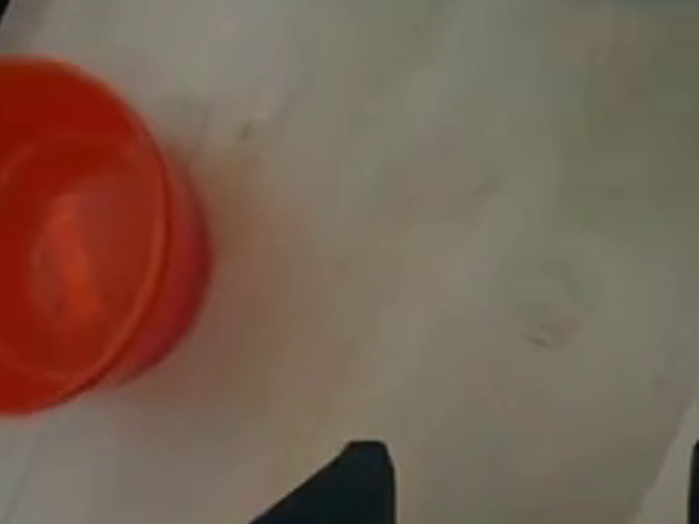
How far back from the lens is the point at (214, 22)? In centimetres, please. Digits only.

37.1

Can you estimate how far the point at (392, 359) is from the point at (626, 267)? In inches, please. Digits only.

3.3

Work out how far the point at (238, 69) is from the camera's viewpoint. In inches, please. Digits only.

14.3

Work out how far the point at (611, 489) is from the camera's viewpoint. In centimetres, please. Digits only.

29.4

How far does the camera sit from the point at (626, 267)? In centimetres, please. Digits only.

30.5

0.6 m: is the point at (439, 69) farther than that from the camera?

no

